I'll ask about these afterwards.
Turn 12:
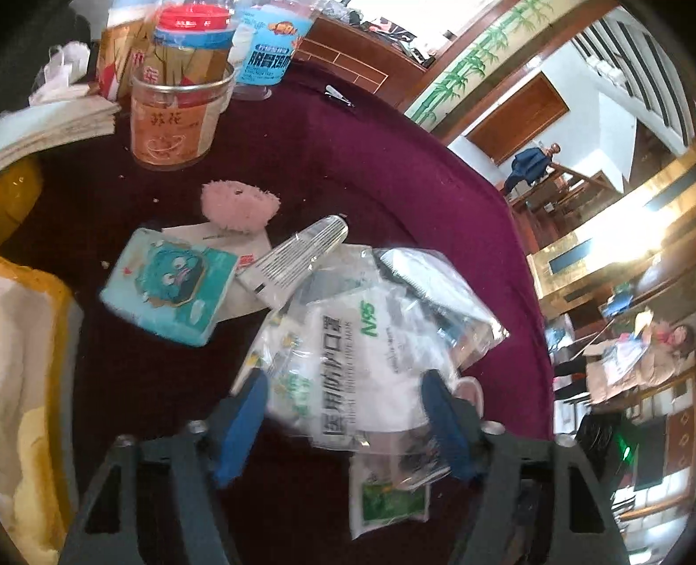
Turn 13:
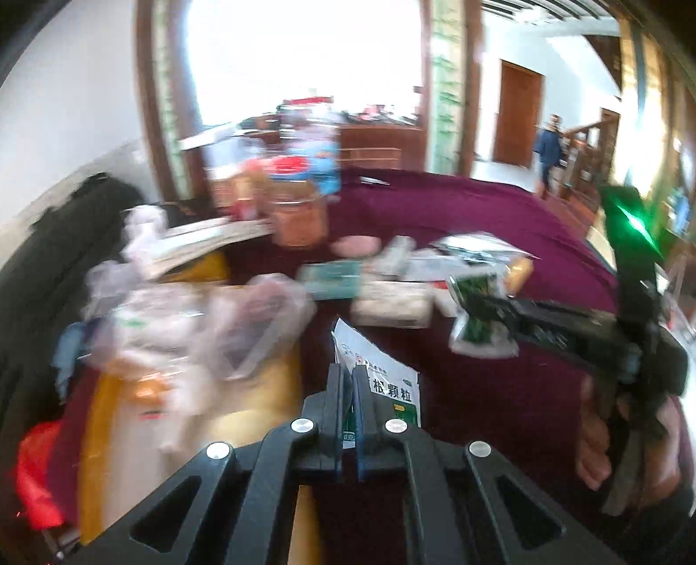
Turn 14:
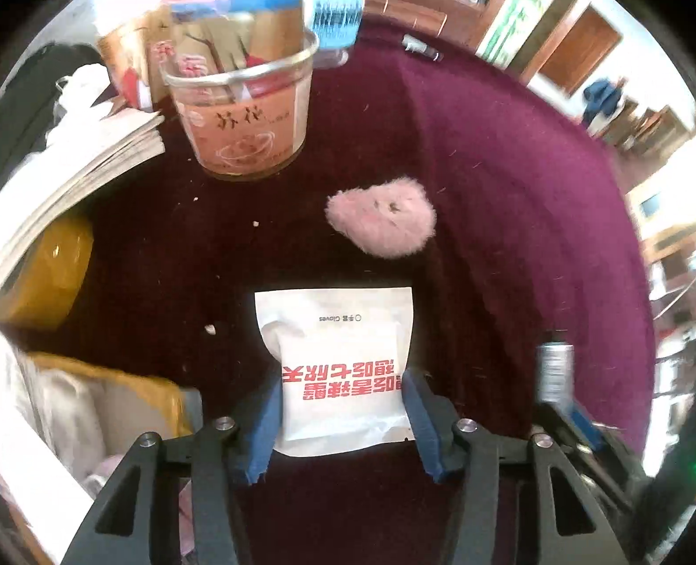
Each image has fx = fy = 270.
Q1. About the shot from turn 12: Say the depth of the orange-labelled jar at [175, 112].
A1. 13.9 centimeters

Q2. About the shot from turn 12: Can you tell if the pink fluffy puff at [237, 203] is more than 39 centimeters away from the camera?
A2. No

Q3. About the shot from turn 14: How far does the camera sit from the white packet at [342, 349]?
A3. 12.2 centimeters

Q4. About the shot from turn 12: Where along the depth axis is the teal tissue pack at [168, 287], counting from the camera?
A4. 12.6 centimeters

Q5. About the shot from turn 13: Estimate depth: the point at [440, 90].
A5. 103.8 centimeters

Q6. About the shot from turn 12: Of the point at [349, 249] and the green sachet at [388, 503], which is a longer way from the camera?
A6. The point at [349, 249]

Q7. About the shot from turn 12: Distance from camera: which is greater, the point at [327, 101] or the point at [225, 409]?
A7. The point at [327, 101]

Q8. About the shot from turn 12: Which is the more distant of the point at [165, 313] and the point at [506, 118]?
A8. The point at [506, 118]

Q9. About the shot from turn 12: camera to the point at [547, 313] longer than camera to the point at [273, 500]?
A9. Yes

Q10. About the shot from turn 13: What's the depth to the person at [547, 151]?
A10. 210.0 centimeters

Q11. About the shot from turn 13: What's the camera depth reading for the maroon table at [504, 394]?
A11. 21.3 centimeters

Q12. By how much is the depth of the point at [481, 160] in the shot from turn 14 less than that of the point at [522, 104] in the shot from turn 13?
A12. 287.5 centimeters

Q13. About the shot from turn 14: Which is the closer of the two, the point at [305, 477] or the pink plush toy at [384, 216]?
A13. The point at [305, 477]

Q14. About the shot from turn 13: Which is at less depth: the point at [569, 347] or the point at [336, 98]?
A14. The point at [569, 347]

